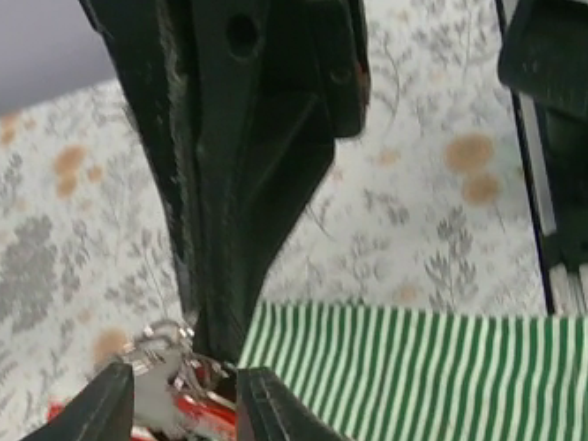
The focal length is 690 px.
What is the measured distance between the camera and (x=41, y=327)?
65.9 centimetres

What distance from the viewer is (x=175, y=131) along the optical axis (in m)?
0.166

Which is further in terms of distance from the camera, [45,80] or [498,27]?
[45,80]

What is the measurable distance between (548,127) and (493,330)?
0.508 ft

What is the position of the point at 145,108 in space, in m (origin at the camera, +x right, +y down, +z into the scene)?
(-0.037, -0.028, 0.170)

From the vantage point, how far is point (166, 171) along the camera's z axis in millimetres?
171

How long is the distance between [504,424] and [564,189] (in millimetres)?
182

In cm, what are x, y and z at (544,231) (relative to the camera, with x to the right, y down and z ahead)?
(18.2, 1.0, 53.5)

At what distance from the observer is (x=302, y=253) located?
23.59 inches

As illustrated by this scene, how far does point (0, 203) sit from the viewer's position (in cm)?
80.0

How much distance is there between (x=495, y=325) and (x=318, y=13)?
1.178 feet

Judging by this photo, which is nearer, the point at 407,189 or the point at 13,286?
the point at 407,189

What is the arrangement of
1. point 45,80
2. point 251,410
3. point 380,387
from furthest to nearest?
1. point 45,80
2. point 380,387
3. point 251,410

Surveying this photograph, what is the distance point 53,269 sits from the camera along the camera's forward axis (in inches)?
27.59

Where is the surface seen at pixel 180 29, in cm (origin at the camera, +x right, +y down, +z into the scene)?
(-2.7, -4.4, 16.3)

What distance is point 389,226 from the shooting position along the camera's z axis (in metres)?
0.584

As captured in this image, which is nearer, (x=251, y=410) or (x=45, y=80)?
(x=251, y=410)

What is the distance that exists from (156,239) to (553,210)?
352 mm

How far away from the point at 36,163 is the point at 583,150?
597 millimetres

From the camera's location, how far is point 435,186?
0.592 meters

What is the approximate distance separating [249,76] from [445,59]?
542 mm

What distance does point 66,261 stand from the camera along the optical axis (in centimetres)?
70.1

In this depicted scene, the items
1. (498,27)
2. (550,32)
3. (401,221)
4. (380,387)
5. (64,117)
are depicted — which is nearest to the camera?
(550,32)
